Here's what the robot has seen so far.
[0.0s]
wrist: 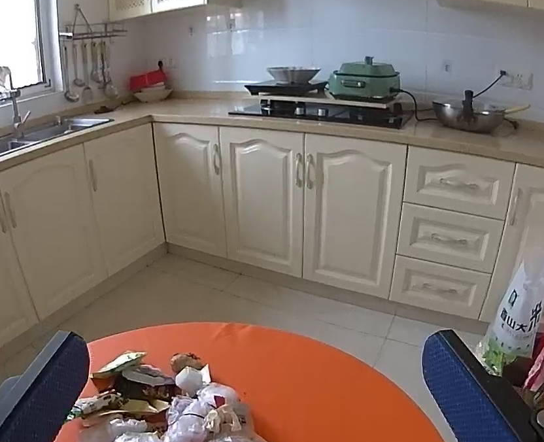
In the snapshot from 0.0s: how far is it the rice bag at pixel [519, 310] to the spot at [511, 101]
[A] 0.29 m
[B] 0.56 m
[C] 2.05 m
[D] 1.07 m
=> [D] 1.07 m
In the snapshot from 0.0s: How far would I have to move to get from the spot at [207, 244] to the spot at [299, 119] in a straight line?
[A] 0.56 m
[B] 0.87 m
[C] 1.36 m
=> [B] 0.87 m
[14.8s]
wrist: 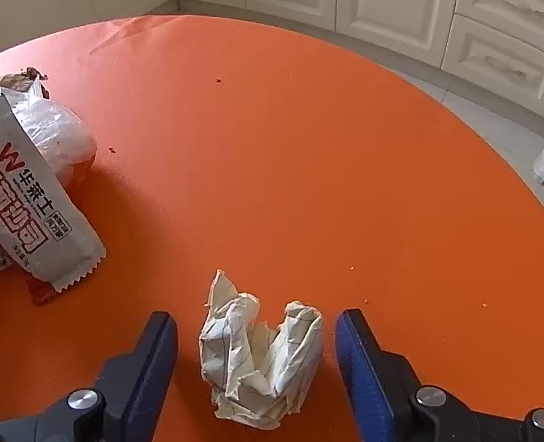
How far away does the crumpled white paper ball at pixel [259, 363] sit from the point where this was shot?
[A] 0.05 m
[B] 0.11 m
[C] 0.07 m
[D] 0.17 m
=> [B] 0.11 m
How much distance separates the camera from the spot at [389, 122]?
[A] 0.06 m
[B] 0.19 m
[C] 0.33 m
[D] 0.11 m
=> [B] 0.19 m
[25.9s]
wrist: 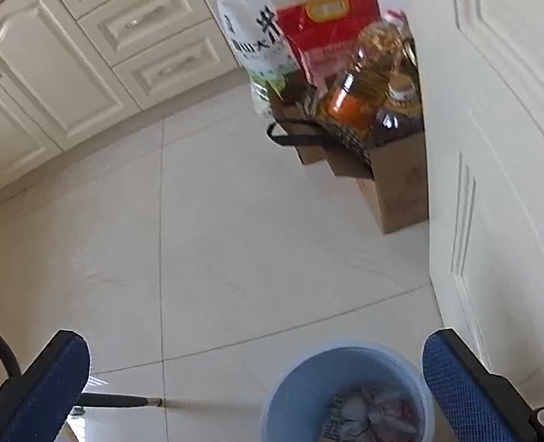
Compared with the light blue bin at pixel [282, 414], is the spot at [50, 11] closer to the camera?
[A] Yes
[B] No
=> [B] No
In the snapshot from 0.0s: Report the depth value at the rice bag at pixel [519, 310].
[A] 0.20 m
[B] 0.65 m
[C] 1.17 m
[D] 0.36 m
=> [C] 1.17 m
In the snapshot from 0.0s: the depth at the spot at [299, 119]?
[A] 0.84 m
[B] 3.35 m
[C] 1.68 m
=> [C] 1.68 m
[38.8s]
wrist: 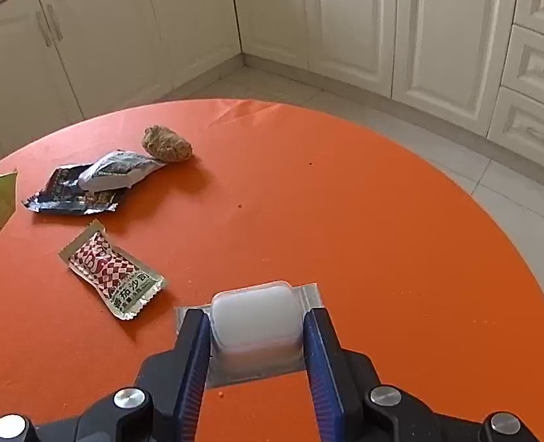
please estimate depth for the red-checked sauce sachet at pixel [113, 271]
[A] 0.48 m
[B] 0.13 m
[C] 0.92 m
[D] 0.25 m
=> [D] 0.25 m
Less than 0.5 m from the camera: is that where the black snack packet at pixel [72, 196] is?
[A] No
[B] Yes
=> [B] Yes
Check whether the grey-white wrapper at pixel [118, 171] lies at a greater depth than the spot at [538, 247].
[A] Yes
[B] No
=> [B] No
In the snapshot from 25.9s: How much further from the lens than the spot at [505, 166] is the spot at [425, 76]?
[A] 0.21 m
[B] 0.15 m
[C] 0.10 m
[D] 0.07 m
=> [B] 0.15 m
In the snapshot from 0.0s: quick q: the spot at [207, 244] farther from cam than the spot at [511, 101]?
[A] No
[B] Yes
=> [B] Yes
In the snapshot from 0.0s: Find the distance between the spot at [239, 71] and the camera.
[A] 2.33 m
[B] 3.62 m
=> [A] 2.33 m
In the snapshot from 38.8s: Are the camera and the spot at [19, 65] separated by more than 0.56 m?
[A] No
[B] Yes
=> [B] Yes
